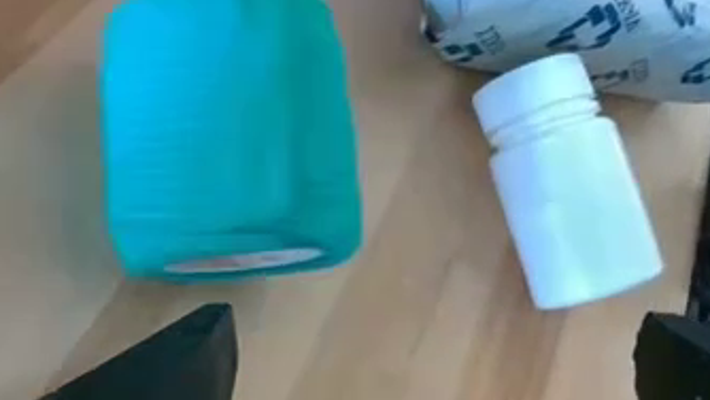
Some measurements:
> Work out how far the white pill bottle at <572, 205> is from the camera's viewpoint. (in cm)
20.3 cm
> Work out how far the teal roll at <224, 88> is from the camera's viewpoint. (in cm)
12.6 cm
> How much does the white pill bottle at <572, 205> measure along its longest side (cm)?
7.2 cm
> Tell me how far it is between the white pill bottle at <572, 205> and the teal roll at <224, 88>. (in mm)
117 mm
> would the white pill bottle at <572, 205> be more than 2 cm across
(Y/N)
Y
